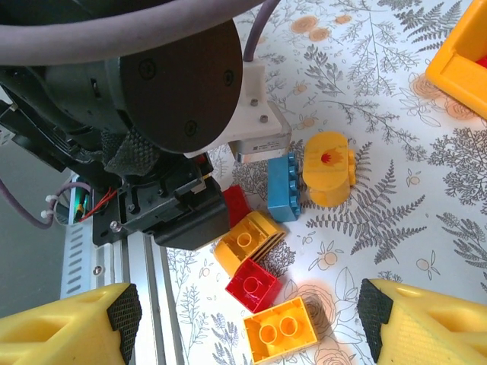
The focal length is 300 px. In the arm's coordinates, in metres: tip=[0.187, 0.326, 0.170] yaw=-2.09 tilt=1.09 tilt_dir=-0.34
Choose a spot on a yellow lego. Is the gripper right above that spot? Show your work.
Yellow lego: at (281, 329)
Where the gripper would land: (316, 347)
Offset right in the image ≈ -0.023 m
Offset up in the image ≈ 0.011 m
Image right, in the arm's axes = (cos(yaw), sin(yaw)) = (cos(-2.09), sin(-2.09)) = (-0.496, -0.868)
Image up, in the arm's axes = (-sin(yaw), cos(yaw)) = (0.868, -0.496)
Move = offset right * image right + offset up * image up = -0.023 * (-0.496, -0.868) + 0.011 * (0.868, -0.496) = (0.021, 0.015) m
Goal = tip + move = (0.187, 0.326) + (0.021, 0.015) = (0.208, 0.341) m
Distance to move = sqrt(0.021^2 + 0.015^2) = 0.026 m
Lined up (within 0.02 m)? 0.026 >= 0.02, so no
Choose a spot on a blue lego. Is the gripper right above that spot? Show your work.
Blue lego: at (281, 186)
Where the gripper would land: (316, 347)
Offset right in the image ≈ -0.009 m
Offset up in the image ≈ 0.124 m
Image right, in the arm's axes = (cos(yaw), sin(yaw)) = (cos(-2.09), sin(-2.09)) = (-0.496, -0.868)
Image up, in the arm's axes = (-sin(yaw), cos(yaw)) = (0.868, -0.496)
Move = offset right * image right + offset up * image up = -0.009 * (-0.496, -0.868) + 0.124 * (0.868, -0.496) = (0.112, -0.054) m
Goal = tip + move = (0.187, 0.326) + (0.112, -0.054) = (0.299, 0.272) m
Distance to move = sqrt(0.112^2 + (-0.054)^2) = 0.124 m
Lined up (within 0.02 m)? 0.124 >= 0.02, so no
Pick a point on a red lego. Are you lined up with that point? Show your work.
Red lego: at (258, 284)
Where the gripper would land: (316, 347)
Offset right in the image ≈ -0.037 m
Offset up in the image ≈ 0.045 m
Image right, in the arm's axes = (cos(yaw), sin(yaw)) = (cos(-2.09), sin(-2.09)) = (-0.496, -0.868)
Image up, in the arm's axes = (-sin(yaw), cos(yaw)) = (0.868, -0.496)
Move = offset right * image right + offset up * image up = -0.037 * (-0.496, -0.868) + 0.045 * (0.868, -0.496) = (0.057, 0.010) m
Goal = tip + move = (0.187, 0.326) + (0.057, 0.010) = (0.244, 0.336) m
Distance to move = sqrt(0.057^2 + 0.010^2) = 0.058 m
Lined up (within 0.02 m)? 0.058 >= 0.02, so no
